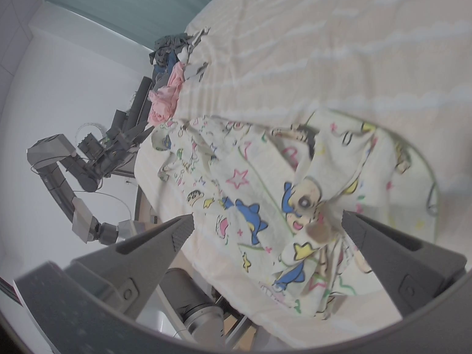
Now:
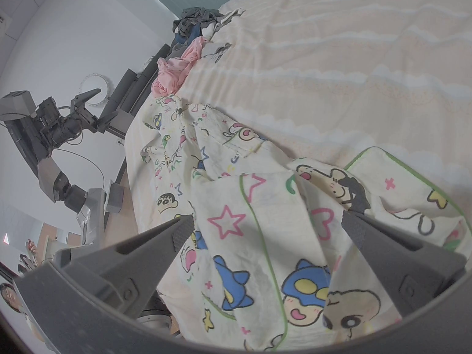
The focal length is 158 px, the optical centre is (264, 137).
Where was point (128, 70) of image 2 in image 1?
[117, 111]
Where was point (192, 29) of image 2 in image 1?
[168, 57]
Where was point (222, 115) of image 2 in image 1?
[218, 119]
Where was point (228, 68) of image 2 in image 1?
[212, 83]
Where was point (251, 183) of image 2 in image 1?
[244, 148]
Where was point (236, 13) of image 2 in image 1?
[203, 32]
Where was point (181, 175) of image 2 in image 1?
[201, 169]
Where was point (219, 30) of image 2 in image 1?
[192, 51]
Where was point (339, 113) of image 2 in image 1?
[294, 92]
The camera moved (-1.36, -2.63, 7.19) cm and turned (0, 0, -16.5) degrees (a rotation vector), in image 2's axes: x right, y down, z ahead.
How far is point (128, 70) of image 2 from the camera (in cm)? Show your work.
Same point in image 1: (117, 111)
Lens distortion: too large to triangulate
Depth by eye ≈ 175.1 cm
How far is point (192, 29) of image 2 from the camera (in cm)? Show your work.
Same point in image 1: (168, 57)
Lens distortion: too large to triangulate
Depth by eye ≈ 65.5 cm
